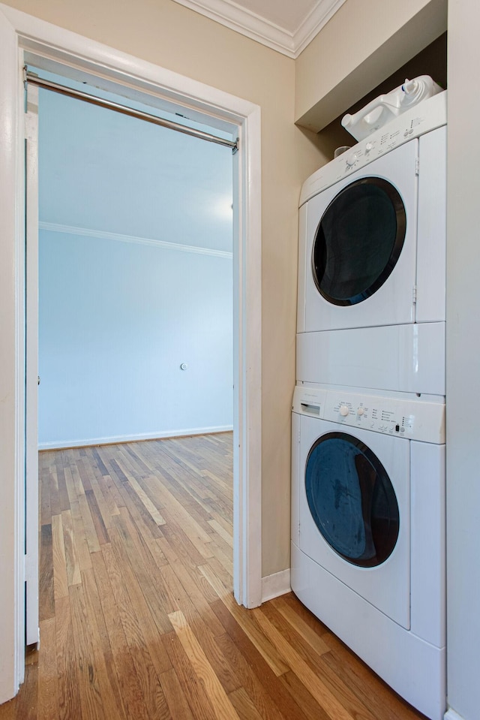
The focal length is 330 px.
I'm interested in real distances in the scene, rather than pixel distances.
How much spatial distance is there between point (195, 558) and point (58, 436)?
9.56 feet

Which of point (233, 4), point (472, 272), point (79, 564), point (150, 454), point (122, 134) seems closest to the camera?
point (472, 272)

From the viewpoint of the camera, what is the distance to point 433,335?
3.15ft

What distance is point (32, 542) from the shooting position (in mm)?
1205

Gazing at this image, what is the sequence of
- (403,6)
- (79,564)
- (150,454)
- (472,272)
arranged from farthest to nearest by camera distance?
(150,454) > (79,564) > (403,6) > (472,272)

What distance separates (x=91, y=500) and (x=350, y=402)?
7.37ft

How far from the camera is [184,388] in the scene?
4680 millimetres

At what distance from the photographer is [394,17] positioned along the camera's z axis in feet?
3.59

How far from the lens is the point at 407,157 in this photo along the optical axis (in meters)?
1.03

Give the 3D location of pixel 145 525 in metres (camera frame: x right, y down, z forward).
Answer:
(-0.61, 1.07, 2.14)

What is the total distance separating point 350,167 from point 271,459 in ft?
3.98

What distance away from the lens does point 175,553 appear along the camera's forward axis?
1826 millimetres

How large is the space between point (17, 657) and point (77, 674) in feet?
0.68

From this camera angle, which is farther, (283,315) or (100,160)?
(100,160)

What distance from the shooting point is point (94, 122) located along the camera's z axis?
206 centimetres

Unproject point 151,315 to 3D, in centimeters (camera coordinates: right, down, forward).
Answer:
(-119, -59, 443)

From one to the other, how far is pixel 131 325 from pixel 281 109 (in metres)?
3.32

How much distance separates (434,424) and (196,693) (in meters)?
1.12

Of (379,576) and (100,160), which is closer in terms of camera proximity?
(379,576)

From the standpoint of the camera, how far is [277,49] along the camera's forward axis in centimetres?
149

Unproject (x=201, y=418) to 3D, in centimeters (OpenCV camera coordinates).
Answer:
(-56, 85, 480)

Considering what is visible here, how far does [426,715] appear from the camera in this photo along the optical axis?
955 mm

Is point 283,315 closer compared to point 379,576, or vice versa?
point 379,576
